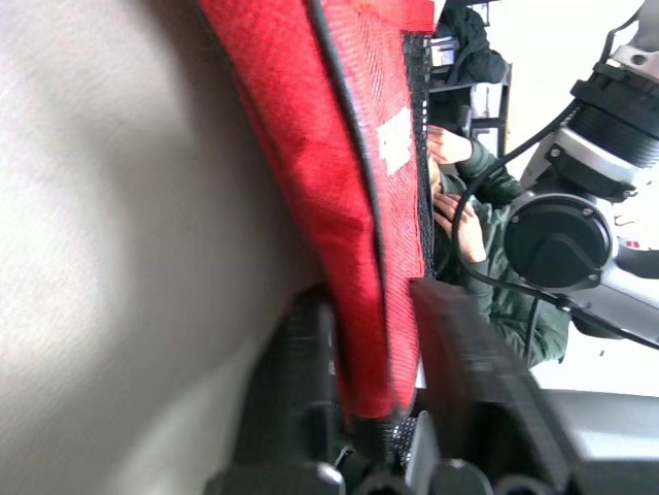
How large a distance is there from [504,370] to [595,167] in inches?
8.77

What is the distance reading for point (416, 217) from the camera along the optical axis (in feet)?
0.386

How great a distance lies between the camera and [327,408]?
64mm

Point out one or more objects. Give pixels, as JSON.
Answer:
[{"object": "dark green jacket", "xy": [494, 259]}]

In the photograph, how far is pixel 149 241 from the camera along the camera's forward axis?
0.264 ft

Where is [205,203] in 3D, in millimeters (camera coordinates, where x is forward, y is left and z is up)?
(89, 28, 10)

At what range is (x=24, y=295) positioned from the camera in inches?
2.47

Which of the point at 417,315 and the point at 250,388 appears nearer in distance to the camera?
the point at 250,388

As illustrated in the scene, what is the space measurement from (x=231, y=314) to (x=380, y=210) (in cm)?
4.7

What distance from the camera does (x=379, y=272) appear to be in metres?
0.082

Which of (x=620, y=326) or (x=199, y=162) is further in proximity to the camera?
(x=620, y=326)

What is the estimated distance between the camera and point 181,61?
0.079m

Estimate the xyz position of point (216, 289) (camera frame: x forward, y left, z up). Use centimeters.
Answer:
(9.6, 2.7, -0.9)

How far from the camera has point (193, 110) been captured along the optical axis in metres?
0.083

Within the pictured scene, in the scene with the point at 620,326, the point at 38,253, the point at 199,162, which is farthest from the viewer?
the point at 620,326

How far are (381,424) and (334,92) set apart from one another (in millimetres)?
89

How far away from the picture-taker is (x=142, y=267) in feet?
0.261

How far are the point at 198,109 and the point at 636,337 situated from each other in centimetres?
31.9
